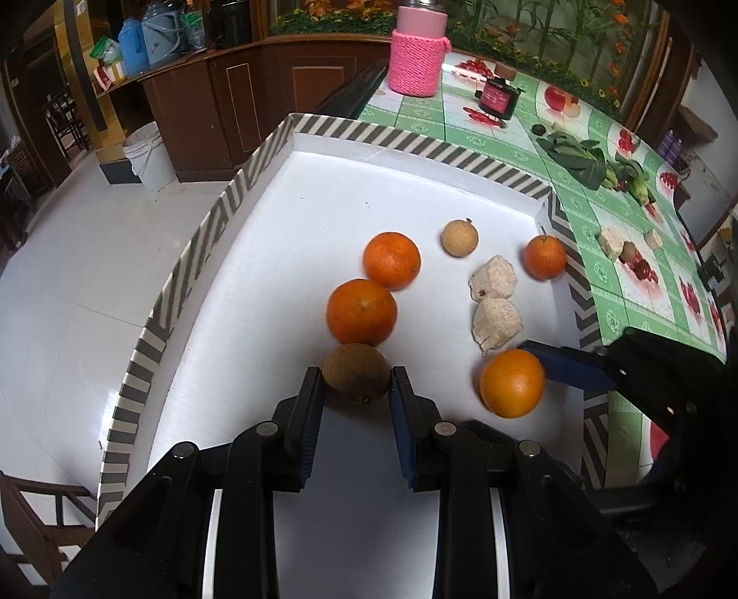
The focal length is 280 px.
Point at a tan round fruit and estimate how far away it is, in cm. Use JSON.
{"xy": [459, 237], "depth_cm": 16.1}
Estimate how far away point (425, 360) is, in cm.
14.0
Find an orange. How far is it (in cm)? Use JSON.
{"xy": [511, 383], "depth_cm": 11.1}
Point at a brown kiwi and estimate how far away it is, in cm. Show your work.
Location: (354, 372)
Edges: (329, 355), (388, 387)
Apparent size = √((388 − 329)² + (387 − 355)²) = 67 px
Actual size ≈ 2.8 cm
Depth = focal length × actual size ÷ apparent size = 280 × 2.8 ÷ 67 = 11.7 cm
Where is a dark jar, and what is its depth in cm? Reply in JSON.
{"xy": [498, 96], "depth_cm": 30.2}
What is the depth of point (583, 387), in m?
0.101
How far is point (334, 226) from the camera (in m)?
0.176
